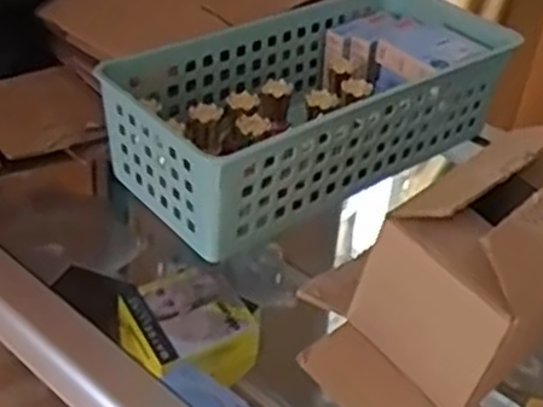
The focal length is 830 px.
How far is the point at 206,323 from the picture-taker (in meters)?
0.671

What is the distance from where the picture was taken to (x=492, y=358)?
1.315 feet

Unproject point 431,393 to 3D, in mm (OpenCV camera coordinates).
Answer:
(82, 96, 440)

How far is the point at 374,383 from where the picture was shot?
44.9cm

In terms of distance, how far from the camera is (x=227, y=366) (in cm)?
68.8

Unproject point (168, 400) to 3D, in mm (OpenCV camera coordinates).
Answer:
(-69, 131, 587)

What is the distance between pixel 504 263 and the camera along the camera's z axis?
1.254 feet

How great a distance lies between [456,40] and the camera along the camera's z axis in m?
0.610

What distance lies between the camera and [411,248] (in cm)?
41.9

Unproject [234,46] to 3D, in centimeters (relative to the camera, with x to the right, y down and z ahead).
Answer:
(-2.7, -11.4, 59.7)

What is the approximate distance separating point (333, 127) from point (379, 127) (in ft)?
0.165

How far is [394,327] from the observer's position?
444 millimetres

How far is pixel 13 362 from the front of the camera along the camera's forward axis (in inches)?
26.65
